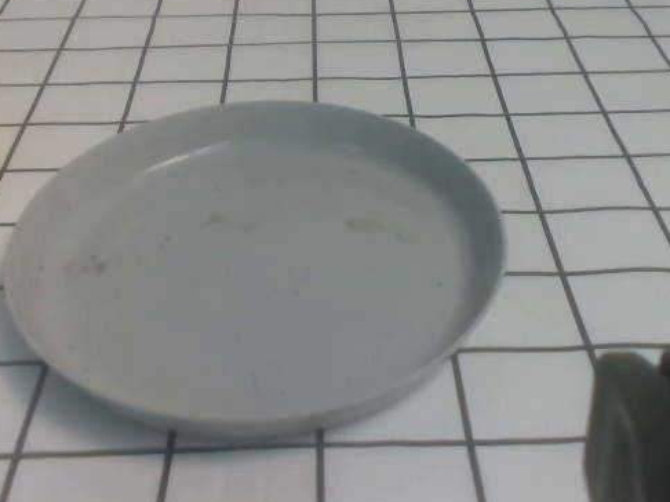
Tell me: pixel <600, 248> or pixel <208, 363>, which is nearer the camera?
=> pixel <208, 363>
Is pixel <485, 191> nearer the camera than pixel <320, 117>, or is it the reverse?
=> pixel <485, 191>
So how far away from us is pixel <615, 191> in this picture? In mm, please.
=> about 381 mm
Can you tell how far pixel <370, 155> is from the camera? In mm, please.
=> about 393 mm
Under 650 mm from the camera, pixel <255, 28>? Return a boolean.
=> true
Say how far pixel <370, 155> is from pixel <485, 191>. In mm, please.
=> about 66 mm
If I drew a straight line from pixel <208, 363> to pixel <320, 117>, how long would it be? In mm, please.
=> about 151 mm
